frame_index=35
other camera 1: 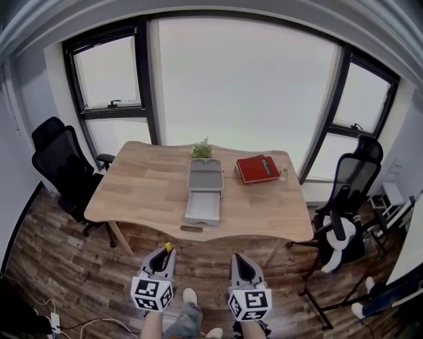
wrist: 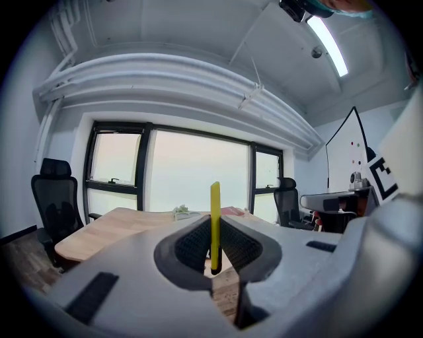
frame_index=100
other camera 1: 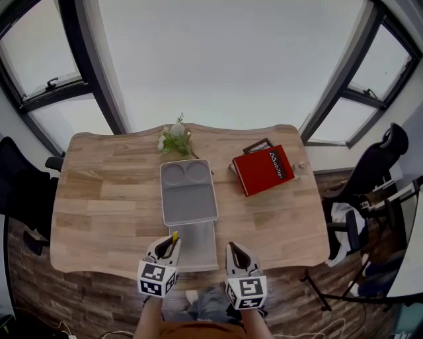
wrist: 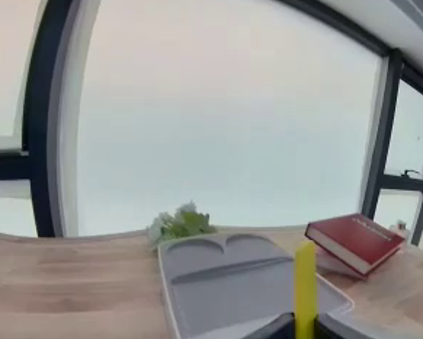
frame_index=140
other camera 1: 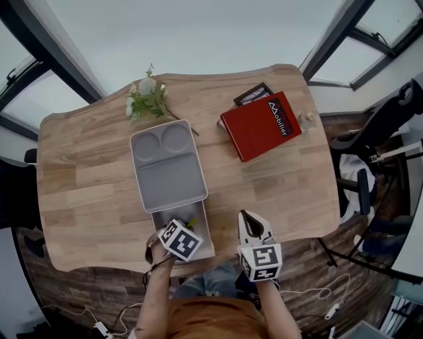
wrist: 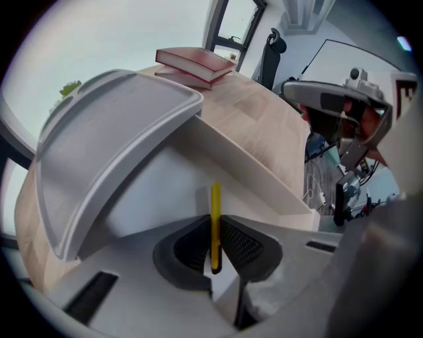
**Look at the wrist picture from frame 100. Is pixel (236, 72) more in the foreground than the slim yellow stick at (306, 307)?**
No.

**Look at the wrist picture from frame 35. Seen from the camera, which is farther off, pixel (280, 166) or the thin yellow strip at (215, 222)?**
Pixel (280, 166) is the farther one.

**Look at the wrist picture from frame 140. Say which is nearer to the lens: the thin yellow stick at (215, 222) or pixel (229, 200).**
Looks like the thin yellow stick at (215, 222).

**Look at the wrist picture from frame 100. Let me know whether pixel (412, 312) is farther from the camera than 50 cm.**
No.

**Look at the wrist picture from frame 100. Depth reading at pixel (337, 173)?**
Maybe 106 cm.

